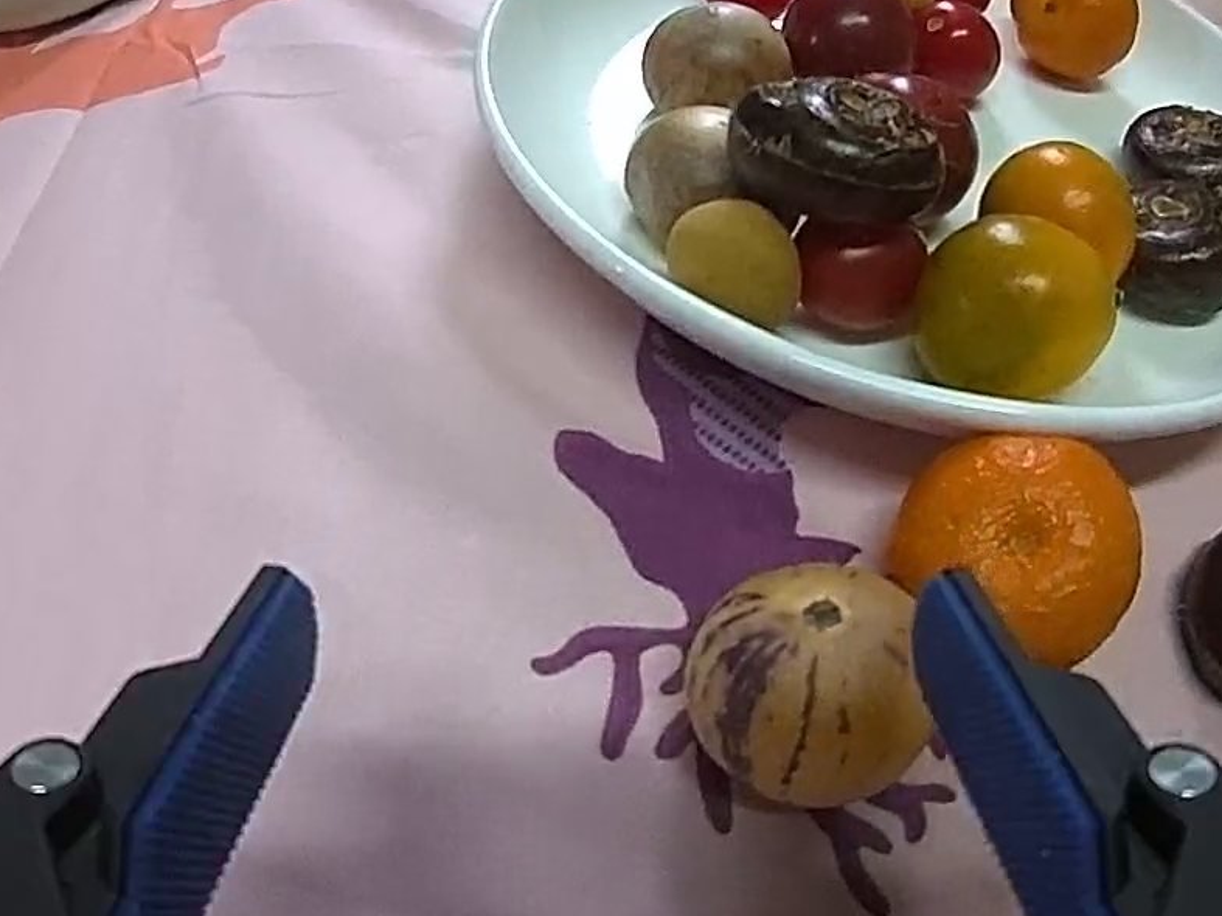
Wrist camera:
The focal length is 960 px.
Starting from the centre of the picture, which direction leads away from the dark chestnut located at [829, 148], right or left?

Left.

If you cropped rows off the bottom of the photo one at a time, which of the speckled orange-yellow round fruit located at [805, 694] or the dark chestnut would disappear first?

The speckled orange-yellow round fruit.

